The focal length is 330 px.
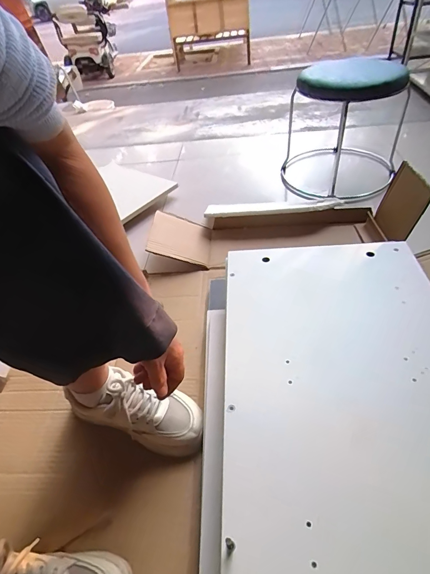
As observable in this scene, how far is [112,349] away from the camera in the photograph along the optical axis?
14.49 inches

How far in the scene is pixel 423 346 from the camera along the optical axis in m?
0.466

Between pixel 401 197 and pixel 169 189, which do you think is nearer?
pixel 401 197

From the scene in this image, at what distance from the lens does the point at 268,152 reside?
1.263m

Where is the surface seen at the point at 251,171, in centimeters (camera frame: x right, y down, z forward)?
(13.6, -42.7, 122.6)

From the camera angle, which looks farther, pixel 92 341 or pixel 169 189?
pixel 169 189

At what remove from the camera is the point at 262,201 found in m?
1.051

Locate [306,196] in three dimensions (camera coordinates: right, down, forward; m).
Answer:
(0.288, -0.284, 1.048)

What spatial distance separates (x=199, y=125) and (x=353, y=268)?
125.4 cm

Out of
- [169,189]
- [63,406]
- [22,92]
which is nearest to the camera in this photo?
[22,92]

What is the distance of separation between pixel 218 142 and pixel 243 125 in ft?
0.675

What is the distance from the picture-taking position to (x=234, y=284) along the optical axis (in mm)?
621

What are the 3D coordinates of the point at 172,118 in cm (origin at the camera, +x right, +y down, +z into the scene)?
(-20.8, -82.7, 163.3)

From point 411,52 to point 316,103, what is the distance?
1.119 meters

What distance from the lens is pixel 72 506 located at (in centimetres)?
49.5

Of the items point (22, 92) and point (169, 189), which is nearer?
point (22, 92)

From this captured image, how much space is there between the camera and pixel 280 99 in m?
1.790

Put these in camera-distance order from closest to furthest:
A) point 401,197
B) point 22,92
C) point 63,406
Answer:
point 22,92, point 63,406, point 401,197

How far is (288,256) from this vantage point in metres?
0.644

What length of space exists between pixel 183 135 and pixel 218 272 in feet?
3.169

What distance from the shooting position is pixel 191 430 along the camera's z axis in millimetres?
512

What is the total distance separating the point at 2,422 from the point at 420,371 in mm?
689

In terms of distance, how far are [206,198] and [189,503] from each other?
2.886 feet
